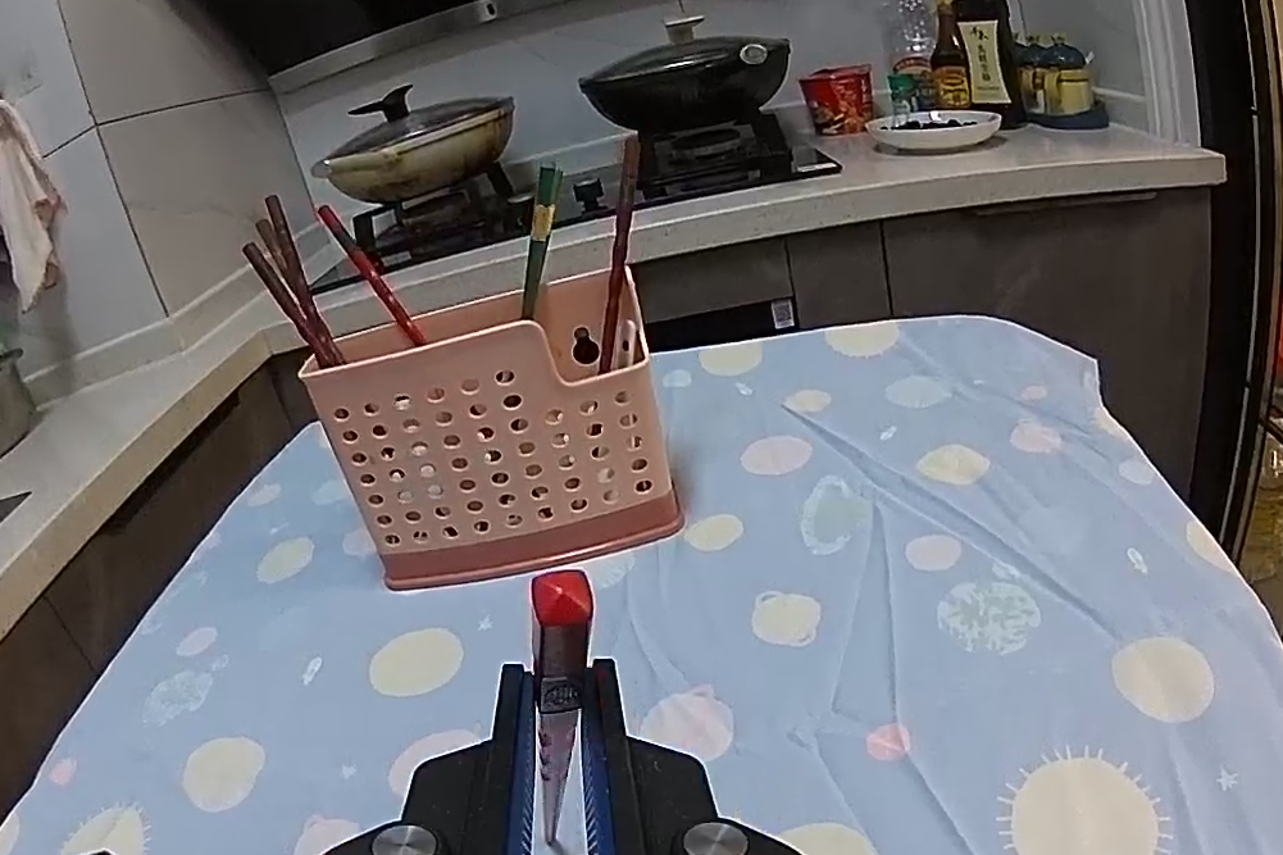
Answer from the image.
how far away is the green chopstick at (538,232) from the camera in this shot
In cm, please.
40.6
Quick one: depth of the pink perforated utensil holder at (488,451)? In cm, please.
43.1
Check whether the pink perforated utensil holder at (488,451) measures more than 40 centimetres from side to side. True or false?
false
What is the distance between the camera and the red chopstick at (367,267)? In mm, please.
442
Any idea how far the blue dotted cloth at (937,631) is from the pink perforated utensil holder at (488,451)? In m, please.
0.248
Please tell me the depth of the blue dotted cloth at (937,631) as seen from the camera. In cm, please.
33.3
